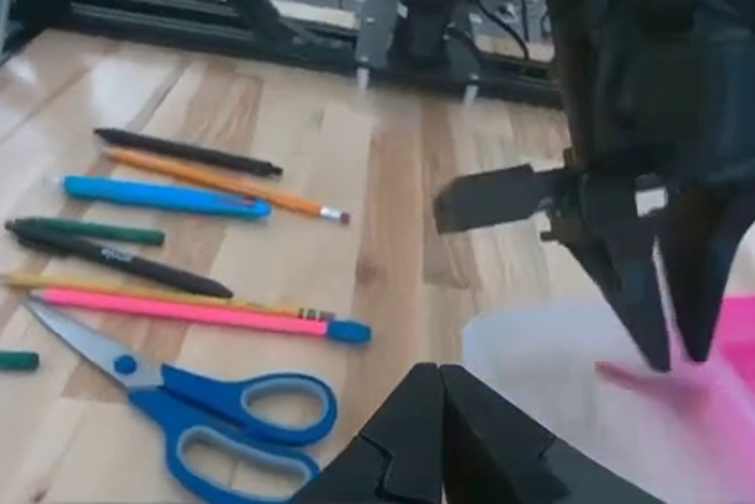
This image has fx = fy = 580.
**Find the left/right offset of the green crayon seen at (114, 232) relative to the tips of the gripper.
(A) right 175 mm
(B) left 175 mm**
B

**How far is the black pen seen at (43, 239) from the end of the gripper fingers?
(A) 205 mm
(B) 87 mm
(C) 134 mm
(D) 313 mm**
D

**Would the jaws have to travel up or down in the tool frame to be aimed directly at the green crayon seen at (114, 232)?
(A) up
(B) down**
B

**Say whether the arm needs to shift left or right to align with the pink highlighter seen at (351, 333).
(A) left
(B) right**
A

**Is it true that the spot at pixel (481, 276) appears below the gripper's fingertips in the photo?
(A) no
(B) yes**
A

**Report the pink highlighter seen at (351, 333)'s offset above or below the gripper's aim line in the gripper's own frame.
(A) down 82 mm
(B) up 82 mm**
A

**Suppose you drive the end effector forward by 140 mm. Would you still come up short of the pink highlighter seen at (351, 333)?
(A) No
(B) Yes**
B

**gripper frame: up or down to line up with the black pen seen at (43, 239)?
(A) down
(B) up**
A

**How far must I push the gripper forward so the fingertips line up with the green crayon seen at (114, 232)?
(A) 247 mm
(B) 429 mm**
A

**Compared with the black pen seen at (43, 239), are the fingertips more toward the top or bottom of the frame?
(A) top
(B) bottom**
B

